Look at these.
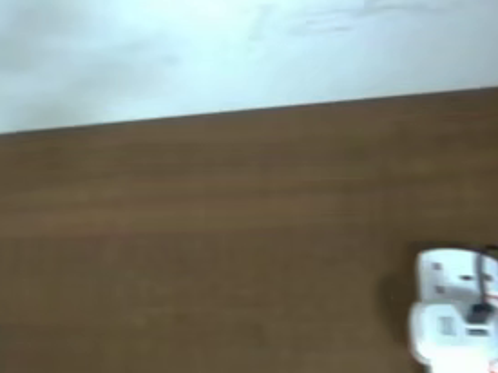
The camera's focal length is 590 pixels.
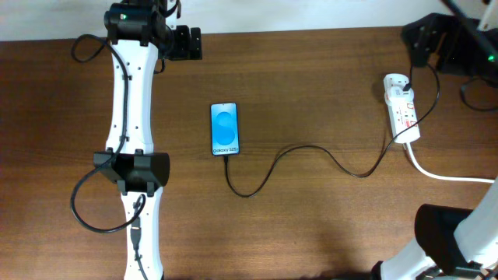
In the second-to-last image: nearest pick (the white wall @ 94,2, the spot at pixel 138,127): the white wall @ 94,2
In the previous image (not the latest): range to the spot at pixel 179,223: 639 millimeters
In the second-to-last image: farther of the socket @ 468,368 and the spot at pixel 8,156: the spot at pixel 8,156
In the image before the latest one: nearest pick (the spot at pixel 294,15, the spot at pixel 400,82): the spot at pixel 294,15
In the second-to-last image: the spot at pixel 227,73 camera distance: 646 millimeters
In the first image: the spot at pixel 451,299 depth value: 549 millimeters
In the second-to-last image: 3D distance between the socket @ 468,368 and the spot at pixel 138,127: 425 millimeters
